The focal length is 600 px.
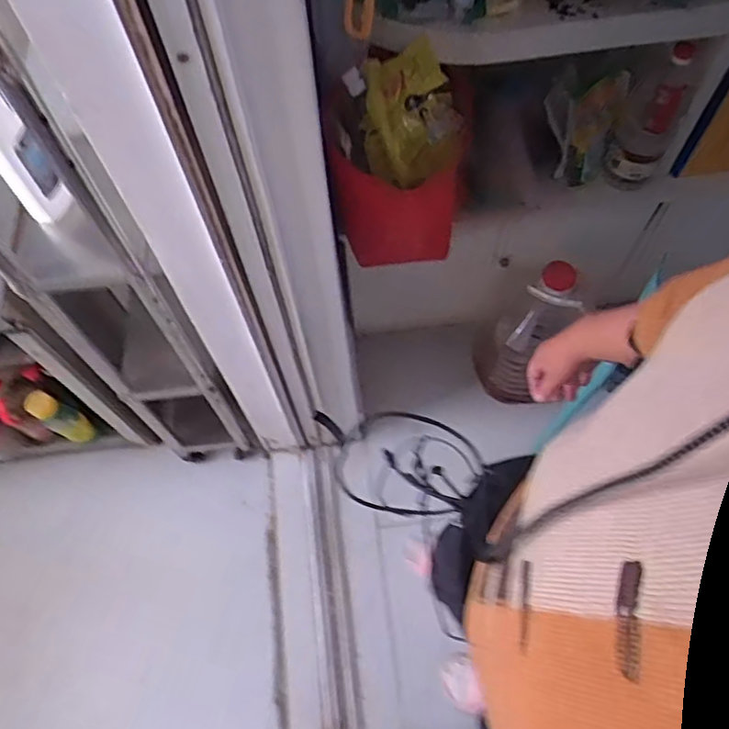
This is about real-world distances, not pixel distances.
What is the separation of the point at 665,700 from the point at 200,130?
622mm

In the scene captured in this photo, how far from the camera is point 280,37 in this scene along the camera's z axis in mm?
558

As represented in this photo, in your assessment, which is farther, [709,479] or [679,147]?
[679,147]

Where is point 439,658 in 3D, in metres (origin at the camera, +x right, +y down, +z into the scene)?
(0.168, 0.660, 1.334)

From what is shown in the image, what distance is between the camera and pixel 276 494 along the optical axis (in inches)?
58.02

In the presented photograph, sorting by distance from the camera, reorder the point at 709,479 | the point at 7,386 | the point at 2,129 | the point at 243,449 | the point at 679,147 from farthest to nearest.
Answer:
the point at 243,449 > the point at 7,386 > the point at 679,147 > the point at 2,129 > the point at 709,479

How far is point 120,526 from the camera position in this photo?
151.7 centimetres

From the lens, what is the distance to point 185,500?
1.531 meters

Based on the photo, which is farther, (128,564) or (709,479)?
(128,564)

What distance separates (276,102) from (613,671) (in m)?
0.584

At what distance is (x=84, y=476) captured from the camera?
1532mm

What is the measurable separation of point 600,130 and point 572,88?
0.480ft

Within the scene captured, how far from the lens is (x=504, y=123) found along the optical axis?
3.664ft

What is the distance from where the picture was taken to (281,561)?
1.385 m

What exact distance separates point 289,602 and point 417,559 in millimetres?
307

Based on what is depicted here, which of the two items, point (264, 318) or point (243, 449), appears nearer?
point (264, 318)

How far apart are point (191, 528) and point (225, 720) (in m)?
0.438

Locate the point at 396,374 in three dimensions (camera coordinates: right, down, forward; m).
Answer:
(0.086, 0.026, 1.623)

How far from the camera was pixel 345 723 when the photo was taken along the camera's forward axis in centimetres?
123.8

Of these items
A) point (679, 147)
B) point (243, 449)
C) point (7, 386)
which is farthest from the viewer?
point (243, 449)

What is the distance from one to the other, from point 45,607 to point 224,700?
0.495 metres

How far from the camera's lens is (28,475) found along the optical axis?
4.936ft

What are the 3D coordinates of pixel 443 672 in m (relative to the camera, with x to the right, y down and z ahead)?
(0.164, 0.643, 1.243)
